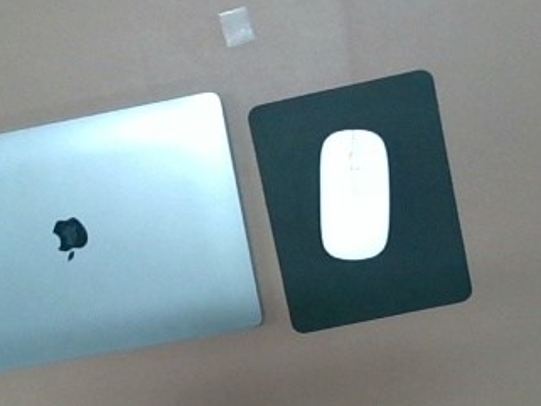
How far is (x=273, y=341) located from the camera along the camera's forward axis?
59.0cm

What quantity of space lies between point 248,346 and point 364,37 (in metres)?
0.291

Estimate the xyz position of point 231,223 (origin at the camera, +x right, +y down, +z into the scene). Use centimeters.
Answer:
(-3.5, 1.8, 57.1)

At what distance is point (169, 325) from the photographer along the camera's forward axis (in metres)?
0.579

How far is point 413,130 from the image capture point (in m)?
0.574

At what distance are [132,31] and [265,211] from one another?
0.196 m

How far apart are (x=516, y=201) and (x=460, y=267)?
74 mm

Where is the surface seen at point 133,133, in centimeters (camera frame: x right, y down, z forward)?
(-11.9, -6.0, 56.6)

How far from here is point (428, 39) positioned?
1.864ft

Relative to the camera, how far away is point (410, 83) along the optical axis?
0.571 m

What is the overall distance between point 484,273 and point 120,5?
15.62 inches

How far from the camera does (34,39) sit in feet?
1.869

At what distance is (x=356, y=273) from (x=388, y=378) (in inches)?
3.96

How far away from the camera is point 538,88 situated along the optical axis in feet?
1.872

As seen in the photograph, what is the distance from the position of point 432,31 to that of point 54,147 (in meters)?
0.342

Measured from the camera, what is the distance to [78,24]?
56.9 centimetres

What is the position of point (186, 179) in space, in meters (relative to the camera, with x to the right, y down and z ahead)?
(-0.074, -0.020, 0.568)

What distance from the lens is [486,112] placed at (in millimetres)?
573
